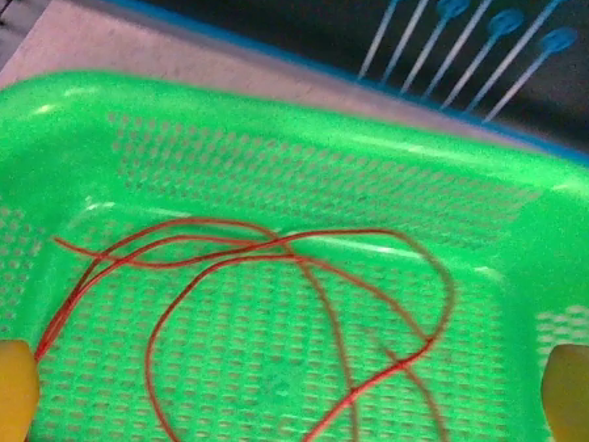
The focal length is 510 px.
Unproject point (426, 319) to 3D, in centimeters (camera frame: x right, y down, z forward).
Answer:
(8.5, 6.3, 33.4)

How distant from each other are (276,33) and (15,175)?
0.236 meters

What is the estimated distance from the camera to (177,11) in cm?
41.1

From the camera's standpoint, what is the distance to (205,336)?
1.011 feet

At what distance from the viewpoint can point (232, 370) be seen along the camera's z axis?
0.304m

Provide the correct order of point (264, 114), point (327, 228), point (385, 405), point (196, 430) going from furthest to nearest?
point (327, 228)
point (385, 405)
point (196, 430)
point (264, 114)

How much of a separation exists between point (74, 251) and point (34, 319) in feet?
0.147

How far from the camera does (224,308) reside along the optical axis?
0.316 meters

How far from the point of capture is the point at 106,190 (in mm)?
313

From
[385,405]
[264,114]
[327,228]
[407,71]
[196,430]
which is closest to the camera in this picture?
[264,114]

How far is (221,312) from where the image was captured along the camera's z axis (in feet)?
1.032

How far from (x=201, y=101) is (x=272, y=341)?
149mm

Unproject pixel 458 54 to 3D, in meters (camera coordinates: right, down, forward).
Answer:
(0.121, -0.123, 0.370)

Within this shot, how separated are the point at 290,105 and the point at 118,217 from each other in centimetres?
13.7

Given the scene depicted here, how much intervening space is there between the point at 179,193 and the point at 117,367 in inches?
4.25

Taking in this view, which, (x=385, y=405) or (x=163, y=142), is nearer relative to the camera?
(x=163, y=142)

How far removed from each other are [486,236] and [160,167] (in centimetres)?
20.7

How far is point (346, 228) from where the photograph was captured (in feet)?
1.100

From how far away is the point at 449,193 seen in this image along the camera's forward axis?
297 mm

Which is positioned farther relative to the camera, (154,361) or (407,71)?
(407,71)

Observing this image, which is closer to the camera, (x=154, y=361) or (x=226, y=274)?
(x=154, y=361)

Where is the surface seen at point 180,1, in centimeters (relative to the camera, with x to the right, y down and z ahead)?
(-9.4, -17.9, 40.3)

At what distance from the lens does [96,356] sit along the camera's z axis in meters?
0.294
